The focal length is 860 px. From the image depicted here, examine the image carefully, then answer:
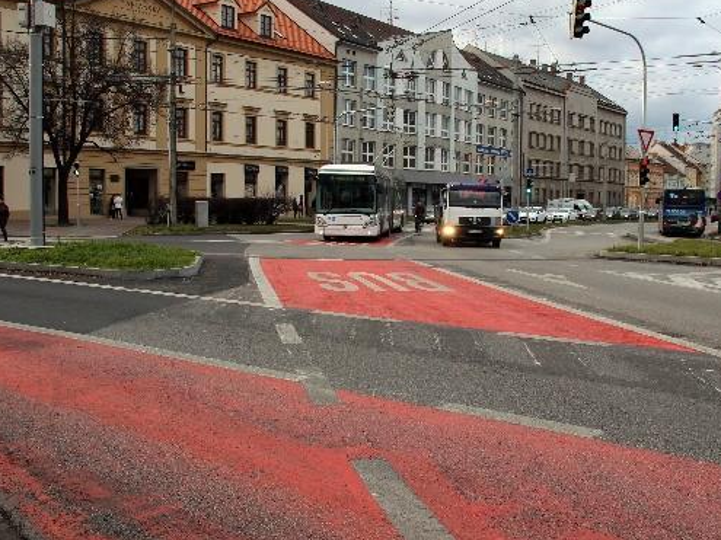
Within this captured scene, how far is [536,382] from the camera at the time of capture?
8152mm

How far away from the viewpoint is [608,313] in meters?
13.3

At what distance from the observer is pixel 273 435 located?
243 inches

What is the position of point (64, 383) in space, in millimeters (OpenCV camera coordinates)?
(-2645, 1016, 7734)

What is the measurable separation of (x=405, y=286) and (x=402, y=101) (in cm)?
5959

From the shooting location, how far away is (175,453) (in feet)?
18.8

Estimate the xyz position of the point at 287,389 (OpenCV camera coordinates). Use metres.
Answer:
(-0.64, 1.05, 7.63)

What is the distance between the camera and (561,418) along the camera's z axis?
6830 mm

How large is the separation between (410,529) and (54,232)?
34840 mm

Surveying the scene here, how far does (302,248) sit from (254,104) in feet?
107

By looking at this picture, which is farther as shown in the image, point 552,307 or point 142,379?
point 552,307

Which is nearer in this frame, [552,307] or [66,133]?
[552,307]

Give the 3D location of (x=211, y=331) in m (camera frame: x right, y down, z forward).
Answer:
(-1.84, 0.76, 10.68)

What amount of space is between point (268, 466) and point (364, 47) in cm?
6588

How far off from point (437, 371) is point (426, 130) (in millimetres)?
70143

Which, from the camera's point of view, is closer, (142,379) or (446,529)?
(446,529)

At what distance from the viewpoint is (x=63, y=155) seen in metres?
40.3

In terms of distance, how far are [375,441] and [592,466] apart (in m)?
1.48

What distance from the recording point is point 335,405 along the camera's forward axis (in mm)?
7108

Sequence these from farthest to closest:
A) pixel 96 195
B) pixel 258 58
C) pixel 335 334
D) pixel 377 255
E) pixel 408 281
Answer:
pixel 258 58 → pixel 96 195 → pixel 377 255 → pixel 408 281 → pixel 335 334

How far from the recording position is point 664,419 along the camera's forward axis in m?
6.87

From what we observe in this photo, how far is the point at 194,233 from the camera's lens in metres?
35.9

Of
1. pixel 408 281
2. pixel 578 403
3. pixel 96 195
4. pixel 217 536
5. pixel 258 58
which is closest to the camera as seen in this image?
pixel 217 536
